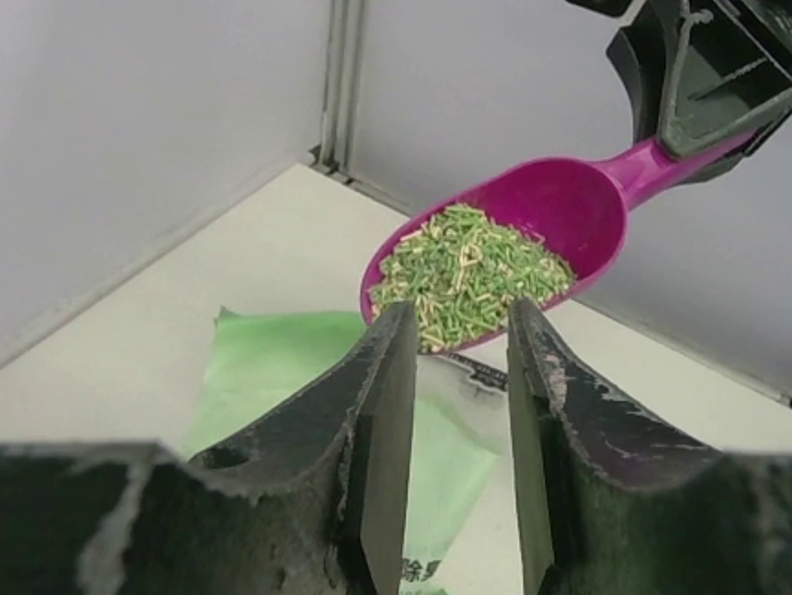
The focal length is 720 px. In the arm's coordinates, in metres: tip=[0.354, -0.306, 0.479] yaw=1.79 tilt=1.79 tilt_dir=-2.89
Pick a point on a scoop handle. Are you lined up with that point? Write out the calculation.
Scoop handle: pixel (644, 169)
Spot straight below the gripper: below the image
Gap right in the image ≈ 0.091 m
Gap up in the image ≈ 0.154 m
Image right, in the arm's axes = (cos(yaw), sin(yaw)) = (cos(1.79), sin(1.79)) = (-0.217, 0.976)
Image up, in the arm's axes = (-sin(yaw), cos(yaw)) = (-0.976, -0.217)
Move = gap right × image right + gap up × image up = 0.091 × (-0.217, 0.976) + 0.154 × (-0.976, -0.217) = (-0.170, 0.055) m
New position = tip + move = (0.354, -0.306) + (-0.170, 0.055) = (0.184, -0.251) m
Distance to move = √((-0.170)² + 0.055²) = 0.179 m
Lined up (within 0.02 m)? 0.179 ≥ 0.02, so no
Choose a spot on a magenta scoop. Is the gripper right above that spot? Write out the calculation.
Magenta scoop: pixel (571, 204)
Spot straight below the gripper: below the image
Gap right in the image ≈ 0.058 m
Gap up in the image ≈ 0.138 m
Image right, in the arm's axes = (cos(yaw), sin(yaw)) = (cos(1.79), sin(1.79)) = (-0.217, 0.976)
Image up, in the arm's axes = (-sin(yaw), cos(yaw)) = (-0.976, -0.217)
Move = gap right × image right + gap up × image up = 0.058 × (-0.217, 0.976) + 0.138 × (-0.976, -0.217) = (-0.147, 0.027) m
New position = tip + move = (0.354, -0.306) + (-0.147, 0.027) = (0.207, -0.279) m
Distance to move = √((-0.147)² + 0.027²) = 0.149 m
Lined up (within 0.02 m)? 0.149 ≥ 0.02, so no
